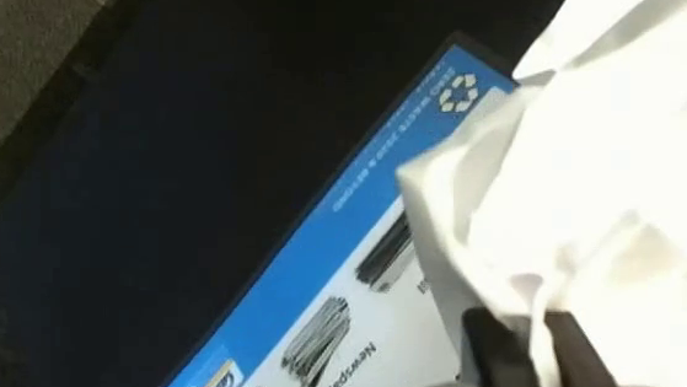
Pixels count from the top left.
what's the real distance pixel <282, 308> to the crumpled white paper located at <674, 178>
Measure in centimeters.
about 35.4 centimeters
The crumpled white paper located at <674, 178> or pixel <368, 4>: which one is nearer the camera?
the crumpled white paper located at <674, 178>
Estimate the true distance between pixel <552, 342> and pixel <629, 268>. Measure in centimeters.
about 2.1 centimeters
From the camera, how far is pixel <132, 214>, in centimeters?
about 65.2 centimeters
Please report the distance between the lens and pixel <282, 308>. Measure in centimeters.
about 49.9 centimeters
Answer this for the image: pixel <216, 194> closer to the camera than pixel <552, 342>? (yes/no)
no
